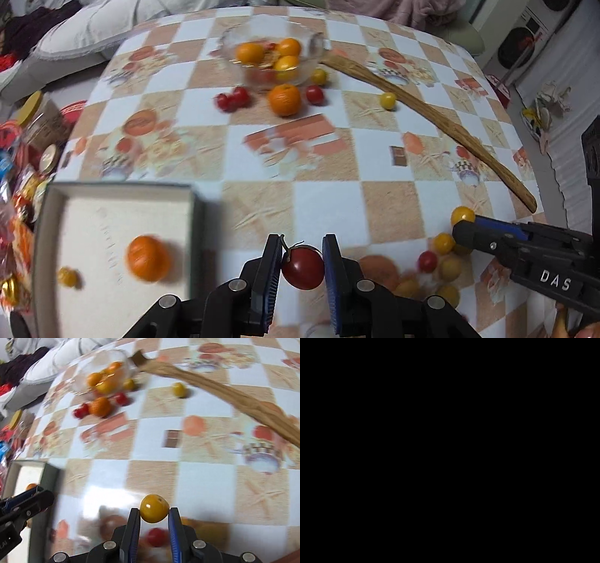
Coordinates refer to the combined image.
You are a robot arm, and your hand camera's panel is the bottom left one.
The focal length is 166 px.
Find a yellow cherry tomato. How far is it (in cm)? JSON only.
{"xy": [154, 508], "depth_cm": 11.6}
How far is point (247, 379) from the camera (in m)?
0.192
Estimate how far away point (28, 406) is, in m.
1.762
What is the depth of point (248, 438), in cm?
16.9
